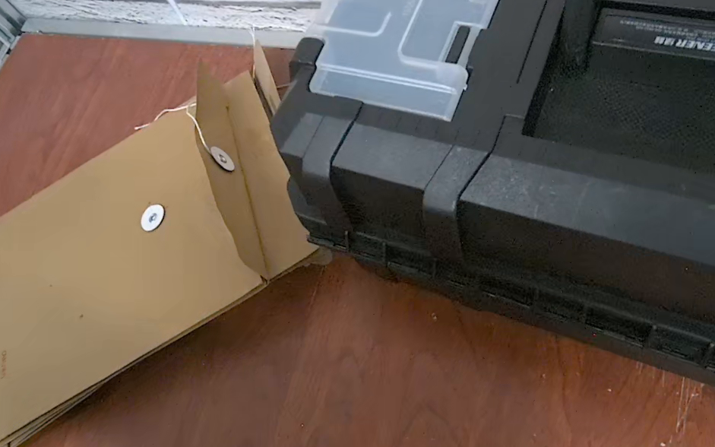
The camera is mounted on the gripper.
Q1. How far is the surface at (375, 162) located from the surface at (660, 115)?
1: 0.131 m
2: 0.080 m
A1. 1

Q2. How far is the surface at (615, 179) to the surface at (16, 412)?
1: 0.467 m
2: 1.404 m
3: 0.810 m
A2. 1

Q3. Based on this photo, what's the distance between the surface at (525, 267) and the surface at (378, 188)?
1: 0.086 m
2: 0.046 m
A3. 1

